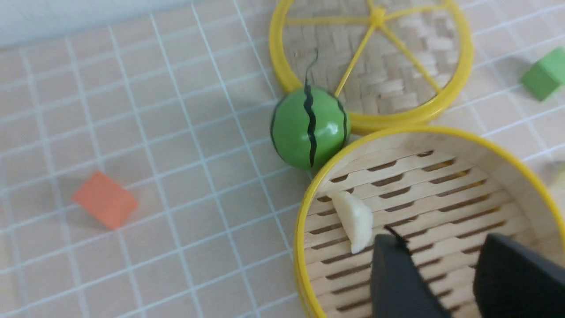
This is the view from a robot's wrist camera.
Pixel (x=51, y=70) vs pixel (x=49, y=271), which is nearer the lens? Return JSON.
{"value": "pixel (x=49, y=271)"}
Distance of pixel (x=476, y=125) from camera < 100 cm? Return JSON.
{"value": true}
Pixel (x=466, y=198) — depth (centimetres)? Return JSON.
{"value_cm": 38.3}
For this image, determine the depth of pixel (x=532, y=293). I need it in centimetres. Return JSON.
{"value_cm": 9.0}
